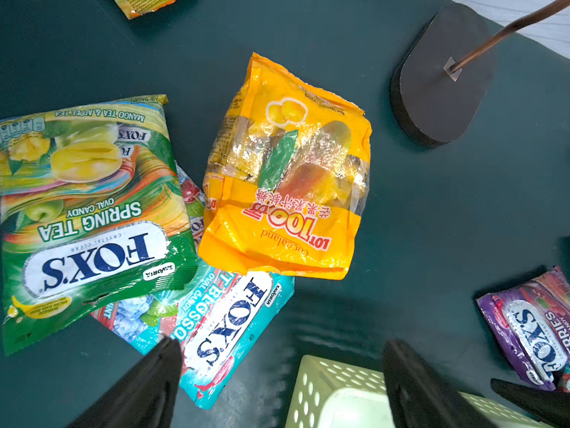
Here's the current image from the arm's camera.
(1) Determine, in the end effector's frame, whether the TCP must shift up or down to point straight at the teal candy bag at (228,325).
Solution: down
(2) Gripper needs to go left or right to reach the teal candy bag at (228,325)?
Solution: left
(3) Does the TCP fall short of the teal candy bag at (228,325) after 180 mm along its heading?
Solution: nope
